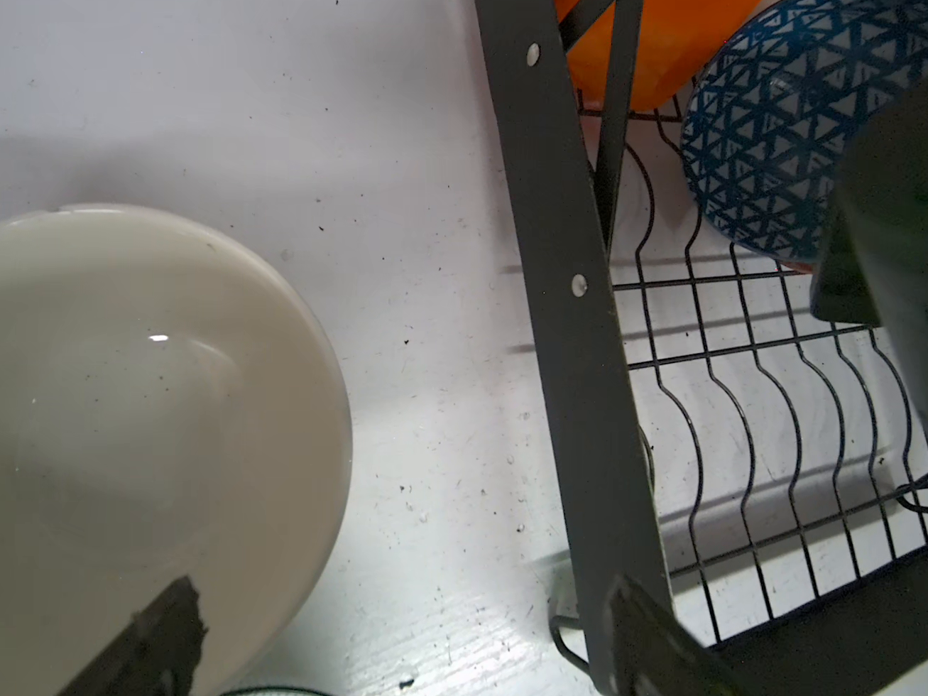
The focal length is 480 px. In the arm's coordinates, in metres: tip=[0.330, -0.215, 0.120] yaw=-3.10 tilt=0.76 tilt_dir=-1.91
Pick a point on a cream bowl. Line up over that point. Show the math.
Cream bowl: at (67, 462)
Spot straight below the gripper: (306, 523)
Gap right in the picture ≈ -0.081 m
Gap up in the picture ≈ 0.024 m
Picture right, in the arm's axes = (cos(yaw), sin(yaw)) = (cos(-3.10), sin(-3.10)) = (-0.999, -0.042)
Picture up, in the arm's axes = (-sin(yaw), cos(yaw)) = (0.042, -0.999)
Move = gap right × picture right + gap up × picture up = -0.081 × (-0.999, -0.042) + 0.024 × (0.042, -0.999) = (0.082, -0.021) m
New position = tip + move = (0.330, -0.215) + (0.082, -0.021) = (0.412, -0.236) m
Length of the move = √(0.082² + (-0.021)²) = 0.085 m
Lined up already (within 0.02 m)? 0.085 ≥ 0.02, so no
